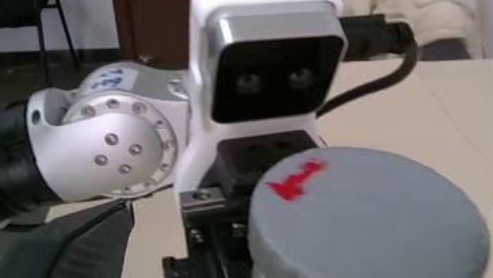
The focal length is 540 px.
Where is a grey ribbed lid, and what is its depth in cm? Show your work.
Location: (379, 250)
Opposite edges: (249, 225), (486, 255)
Size in pixels = √((486 - 249)² + (255 - 225)²) = 239 px
Physical size ≈ 4.6 cm
Depth = focal length · physical size / size in pixels = 540 · 4.6 / 239 = 10.4 cm
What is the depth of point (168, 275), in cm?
18.3
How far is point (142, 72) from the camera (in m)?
0.26
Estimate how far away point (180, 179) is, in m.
0.21
